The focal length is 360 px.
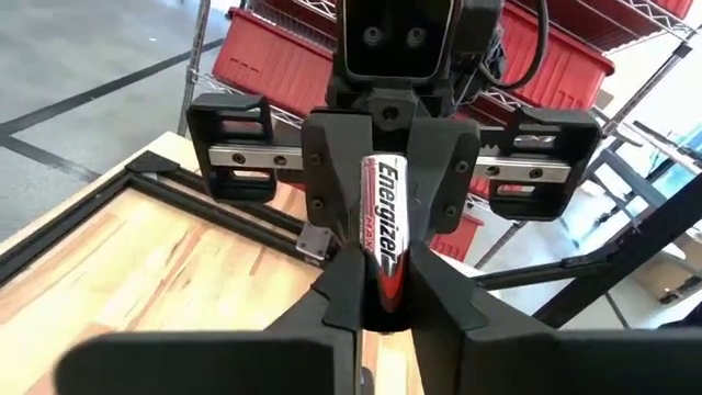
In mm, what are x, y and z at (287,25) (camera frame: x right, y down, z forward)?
(-284, -750, 1522)

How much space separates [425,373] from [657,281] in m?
3.905

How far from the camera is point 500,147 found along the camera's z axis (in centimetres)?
18.8

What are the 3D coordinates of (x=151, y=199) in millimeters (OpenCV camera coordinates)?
(-340, -1, 595)

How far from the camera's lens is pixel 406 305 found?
0.304ft

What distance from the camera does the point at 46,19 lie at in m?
2.558

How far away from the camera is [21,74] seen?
6.449 feet

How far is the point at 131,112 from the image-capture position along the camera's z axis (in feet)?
6.999

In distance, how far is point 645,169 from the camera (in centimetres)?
343.7

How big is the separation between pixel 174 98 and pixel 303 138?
2.709m

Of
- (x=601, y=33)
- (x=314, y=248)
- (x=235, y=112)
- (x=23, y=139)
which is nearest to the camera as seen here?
(x=235, y=112)

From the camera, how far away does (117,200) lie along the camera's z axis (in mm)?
562

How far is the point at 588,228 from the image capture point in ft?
11.042

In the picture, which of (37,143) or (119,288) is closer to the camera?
(119,288)

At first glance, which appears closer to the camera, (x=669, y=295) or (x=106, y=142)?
(x=106, y=142)

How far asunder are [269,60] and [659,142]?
3.731 meters

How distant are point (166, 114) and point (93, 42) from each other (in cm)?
98.9
